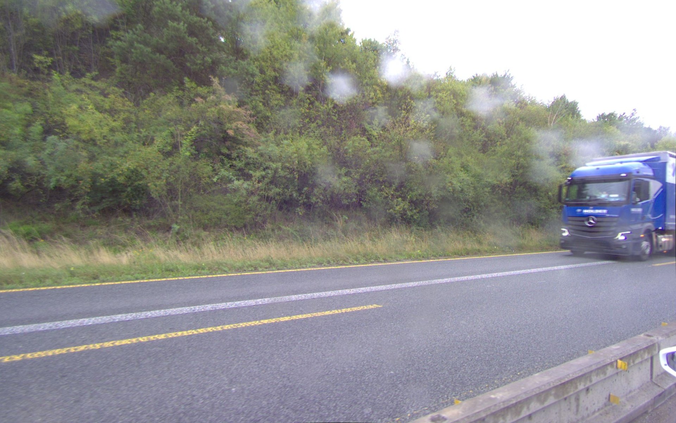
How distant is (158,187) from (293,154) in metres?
5.17

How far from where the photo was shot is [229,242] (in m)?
10.3

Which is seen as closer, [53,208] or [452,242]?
[53,208]

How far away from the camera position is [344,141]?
15969mm

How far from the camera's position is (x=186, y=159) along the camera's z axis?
37.9 feet

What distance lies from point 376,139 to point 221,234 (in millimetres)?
8356

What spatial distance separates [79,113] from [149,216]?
397 cm

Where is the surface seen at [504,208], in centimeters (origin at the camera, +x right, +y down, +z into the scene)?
(969, -31, 2047)

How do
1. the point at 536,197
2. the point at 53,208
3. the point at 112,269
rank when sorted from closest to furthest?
1. the point at 112,269
2. the point at 53,208
3. the point at 536,197

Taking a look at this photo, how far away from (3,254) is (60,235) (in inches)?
87.2

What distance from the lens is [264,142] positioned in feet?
44.0

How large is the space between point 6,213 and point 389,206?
13.0 m

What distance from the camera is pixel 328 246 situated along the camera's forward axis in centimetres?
1222

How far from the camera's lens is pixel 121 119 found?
41.1ft

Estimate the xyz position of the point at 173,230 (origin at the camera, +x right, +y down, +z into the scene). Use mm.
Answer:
(-5356, 492, 11099)

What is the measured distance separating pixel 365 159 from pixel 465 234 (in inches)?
242

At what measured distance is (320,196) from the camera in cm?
1389

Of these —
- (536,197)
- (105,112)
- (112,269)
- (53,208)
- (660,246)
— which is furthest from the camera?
(536,197)

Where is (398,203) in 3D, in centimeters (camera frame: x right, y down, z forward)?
(261, -43, 1556)

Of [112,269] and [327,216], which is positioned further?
[327,216]

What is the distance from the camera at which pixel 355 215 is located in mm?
15553

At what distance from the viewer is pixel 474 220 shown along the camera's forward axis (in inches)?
742

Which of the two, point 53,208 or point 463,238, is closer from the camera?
point 53,208
